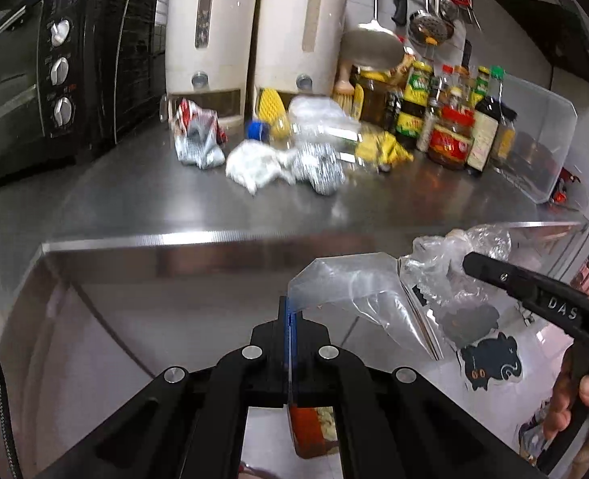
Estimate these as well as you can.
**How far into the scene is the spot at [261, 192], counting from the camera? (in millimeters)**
229

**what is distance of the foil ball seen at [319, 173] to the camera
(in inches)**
8.8

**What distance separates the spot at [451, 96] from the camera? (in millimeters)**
447

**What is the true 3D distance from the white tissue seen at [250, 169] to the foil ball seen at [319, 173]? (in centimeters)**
6.8

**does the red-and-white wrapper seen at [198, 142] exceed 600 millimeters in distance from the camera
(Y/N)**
N

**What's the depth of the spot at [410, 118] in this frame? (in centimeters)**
40.4

